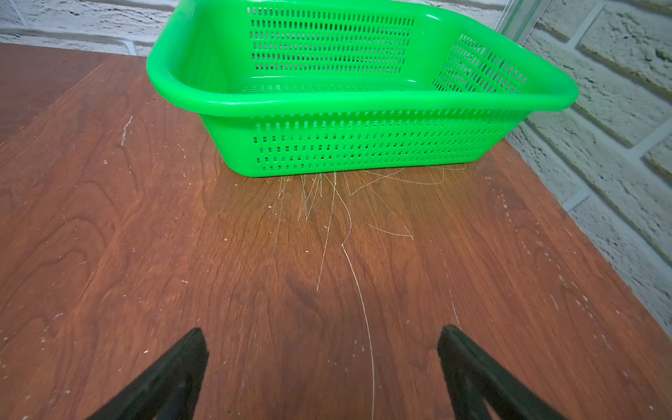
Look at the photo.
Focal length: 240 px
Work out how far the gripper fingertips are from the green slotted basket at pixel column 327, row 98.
approx 133 mm
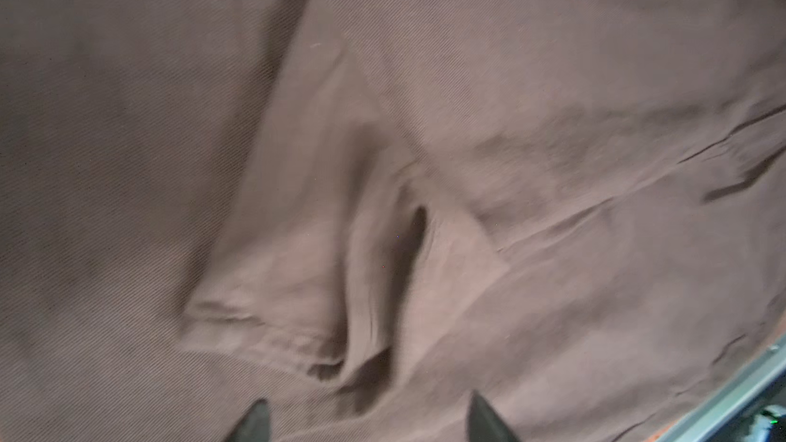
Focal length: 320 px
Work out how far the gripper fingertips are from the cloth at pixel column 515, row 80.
approx 202 mm
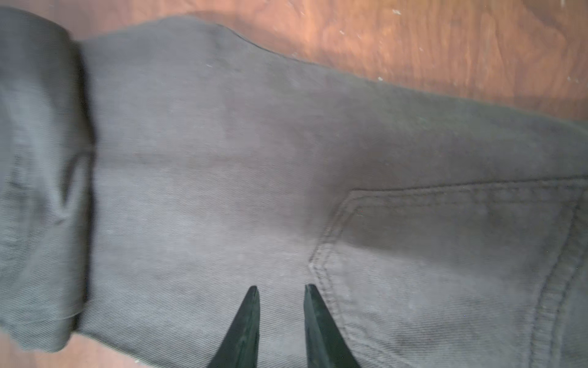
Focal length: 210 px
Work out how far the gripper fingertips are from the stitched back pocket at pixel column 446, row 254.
approx 119 mm
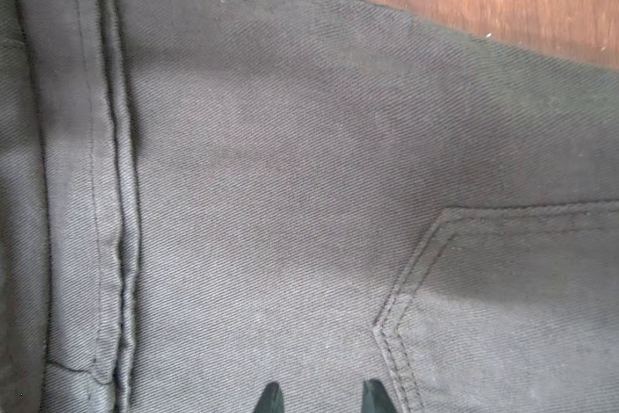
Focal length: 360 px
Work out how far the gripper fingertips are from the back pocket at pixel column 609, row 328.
approx 124 mm
